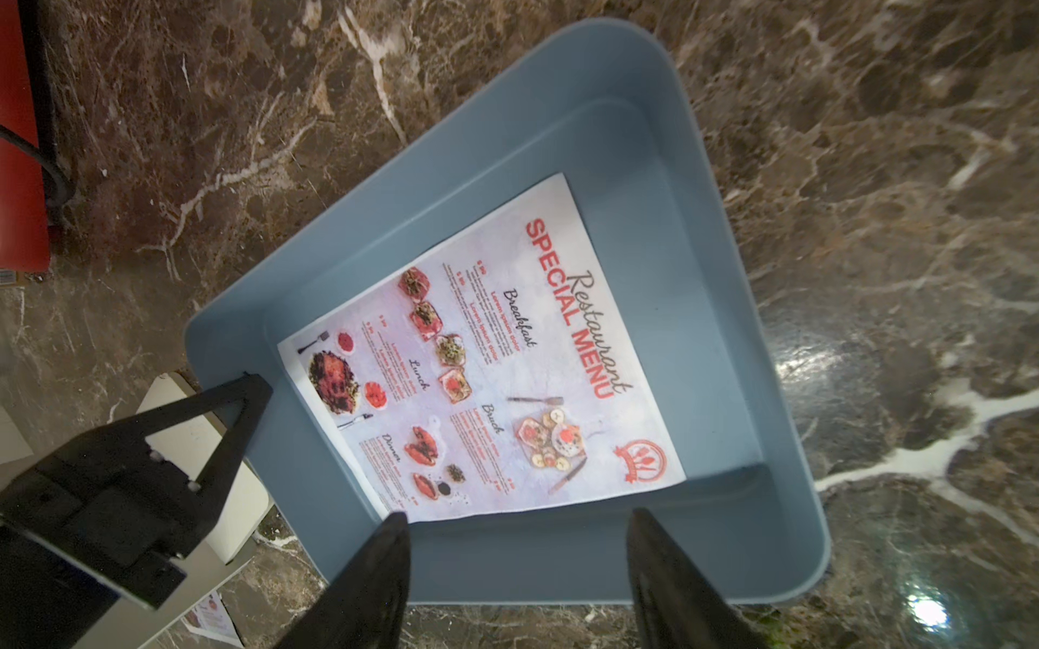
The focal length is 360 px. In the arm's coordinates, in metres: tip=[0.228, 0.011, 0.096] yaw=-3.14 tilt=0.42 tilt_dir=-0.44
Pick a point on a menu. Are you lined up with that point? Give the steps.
Menu: pixel (484, 361)
Where the gripper would land: (588, 387)
Gap right in the picture: about -0.054 m
Gap up in the picture: about 0.005 m
Picture right, in the arm's axes = (cos(yaw), sin(yaw)) = (cos(-3.14), sin(-3.14)) = (-1.000, -0.002)
Picture up, in the arm's axes = (-sin(yaw), cos(yaw)) = (0.002, -1.000)
Move = gap right * picture right + gap up * picture up = -0.054 * (-1.000, -0.002) + 0.005 * (0.002, -1.000) = (0.054, -0.005) m
Target = tip + move = (0.228, 0.011) + (0.054, -0.005) = (0.282, 0.006) m
Distance to move = sqrt(0.054^2 + (-0.005)^2) = 0.054 m
Lined up (within 0.02 m)? 0.054 >= 0.02, so no
